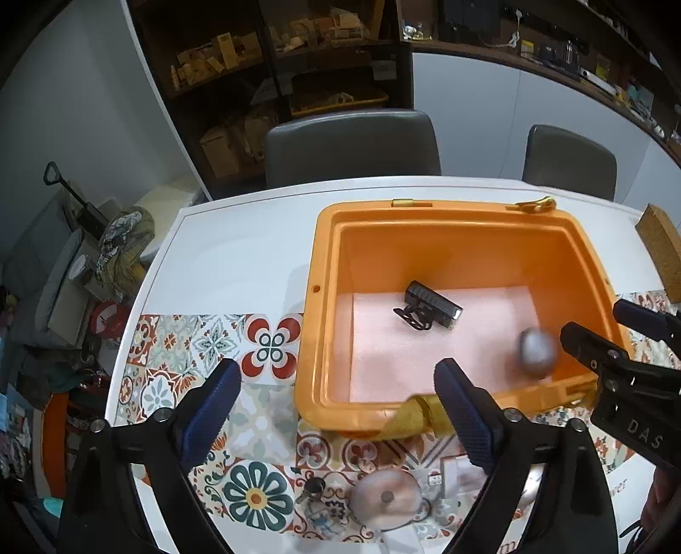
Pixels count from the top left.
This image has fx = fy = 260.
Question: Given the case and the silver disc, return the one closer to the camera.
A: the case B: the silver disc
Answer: B

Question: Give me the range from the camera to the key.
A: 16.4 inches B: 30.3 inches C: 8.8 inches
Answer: C

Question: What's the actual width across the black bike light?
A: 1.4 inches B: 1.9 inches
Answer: B

